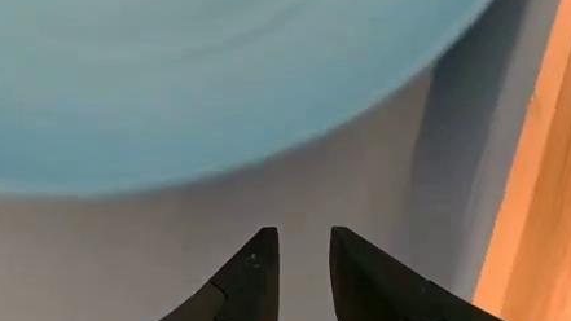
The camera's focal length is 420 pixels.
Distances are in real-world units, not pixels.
| the point at (65,141) / the point at (158,302) distance | 57 mm. |
| depth to the point at (179,143) | 111 mm. |
| the point at (65,141) observed depth | 107 mm. |
| distant one of the point at (158,302), the point at (569,309) | The point at (569,309). |
| range the point at (519,65) to the point at (475,218) | 47 mm. |
| the point at (519,65) depth | 127 mm. |
